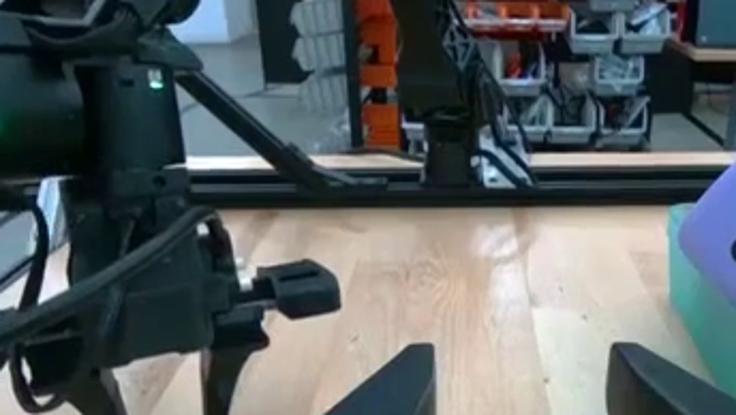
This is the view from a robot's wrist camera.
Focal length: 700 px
The spot at pixel <285, 75> vs the spot at pixel <294, 152>, which is nearer the lens?
[a] the spot at pixel <285, 75>
[b] the spot at pixel <294, 152>
Answer: [b] the spot at pixel <294, 152>
ok so the spot at pixel <443, 330> and the spot at pixel <627, 403>, which one is further away from the camera in this shot
[a] the spot at pixel <627, 403>
[b] the spot at pixel <443, 330>
Answer: [b] the spot at pixel <443, 330>
What is the distance between the camera and the spot at pixel <572, 193>?
[a] 352 mm
[b] 1350 mm
[c] 2641 mm
[d] 690 mm
Answer: [d] 690 mm
300 mm — is the spot at pixel <634, 266> closer than that to the camera?
[a] Yes
[b] No
Answer: [b] No
How far is the spot at pixel <142, 45> from where the picture was taken?
[a] 3253 mm
[b] 1505 mm
[c] 322 mm
[d] 697 mm
Answer: [c] 322 mm
